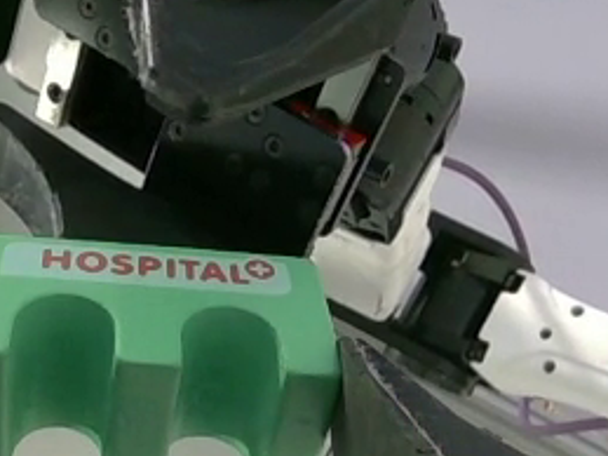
1. If I'm looking through this camera, how far away is the spot at pixel (308, 146)? Use millimeters. Just the number.
228
2. depth of the spot at pixel (214, 365)
Use millimeters. Just the number.
142
3. Given the spot at pixel (458, 255) and the spot at pixel (268, 290), return the one farther from the camera.
spot at pixel (458, 255)
4. What distance separates the spot at pixel (315, 410) from the camera? Use millimeters. Just the number.
132
5. So how far is the spot at pixel (306, 356) from the spot at pixel (214, 365)? Use millimeters. Just the number.
17
6. Work out how far the spot at pixel (240, 81) is from the camera's viewpoint. Use millimeters. Just the number.
143
7. Taking depth into account, what's the distance between the spot at pixel (458, 255) and the spot at pixel (240, 81)? Use millimeters. Just the number.
453
8. What's the camera depth reading for the spot at pixel (306, 356)? Use millimeters. Just the number.
133
